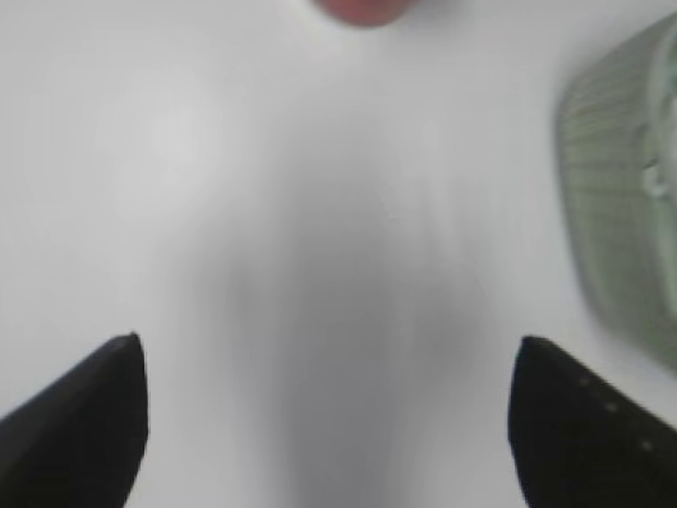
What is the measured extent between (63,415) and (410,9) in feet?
0.786

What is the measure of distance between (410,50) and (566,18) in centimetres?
7.2

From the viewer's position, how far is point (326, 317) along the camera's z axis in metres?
0.287

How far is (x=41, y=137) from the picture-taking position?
0.267 m

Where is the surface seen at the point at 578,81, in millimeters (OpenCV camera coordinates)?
(107, -78, 283)

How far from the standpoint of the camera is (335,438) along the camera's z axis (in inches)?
11.76

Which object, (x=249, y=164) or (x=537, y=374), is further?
(x=249, y=164)

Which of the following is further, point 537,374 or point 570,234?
point 570,234

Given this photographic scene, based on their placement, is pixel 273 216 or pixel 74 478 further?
pixel 273 216

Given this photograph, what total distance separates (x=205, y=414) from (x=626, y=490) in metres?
0.236

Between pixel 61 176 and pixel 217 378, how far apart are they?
0.114 metres

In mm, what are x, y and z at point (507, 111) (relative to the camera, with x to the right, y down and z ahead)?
(75, -64, 281)

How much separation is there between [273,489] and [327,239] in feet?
0.394

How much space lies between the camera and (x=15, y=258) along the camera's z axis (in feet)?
0.894

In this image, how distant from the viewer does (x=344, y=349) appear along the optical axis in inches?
11.46

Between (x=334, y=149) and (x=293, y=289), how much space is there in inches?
2.57

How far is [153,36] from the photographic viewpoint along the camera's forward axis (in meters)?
0.267

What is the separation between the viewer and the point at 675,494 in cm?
7.3

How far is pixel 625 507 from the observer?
8.3 cm

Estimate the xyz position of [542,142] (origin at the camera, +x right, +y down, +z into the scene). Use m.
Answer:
(0.092, -0.051, 0.286)

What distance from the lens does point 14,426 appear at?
8.5cm
